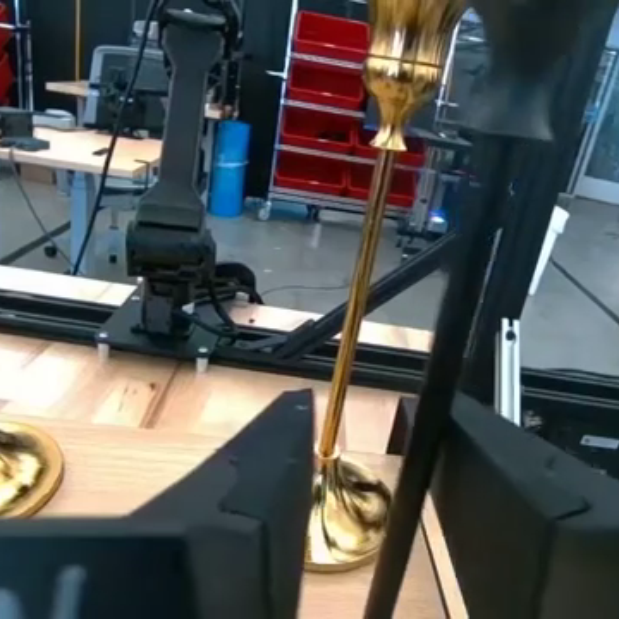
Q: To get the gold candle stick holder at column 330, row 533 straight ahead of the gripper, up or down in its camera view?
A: down
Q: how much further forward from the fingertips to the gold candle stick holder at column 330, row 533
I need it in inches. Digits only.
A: 3.1
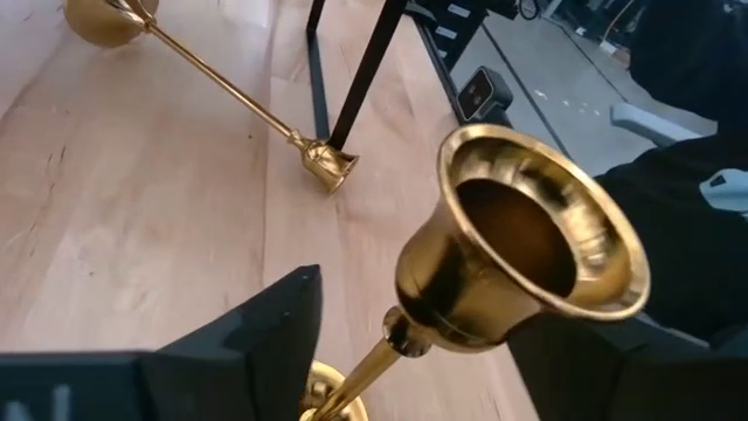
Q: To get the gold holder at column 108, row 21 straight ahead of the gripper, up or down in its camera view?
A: up
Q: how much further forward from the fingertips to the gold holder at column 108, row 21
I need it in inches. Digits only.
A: 6.8
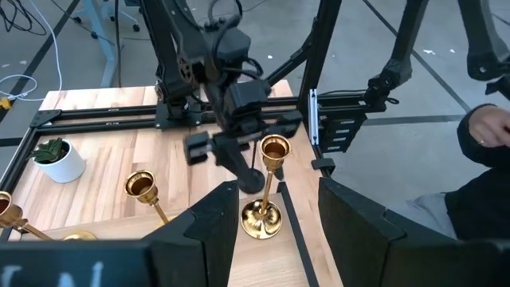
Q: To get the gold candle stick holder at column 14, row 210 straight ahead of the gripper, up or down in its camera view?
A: down
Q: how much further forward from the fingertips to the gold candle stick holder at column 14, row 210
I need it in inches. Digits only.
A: 5.0
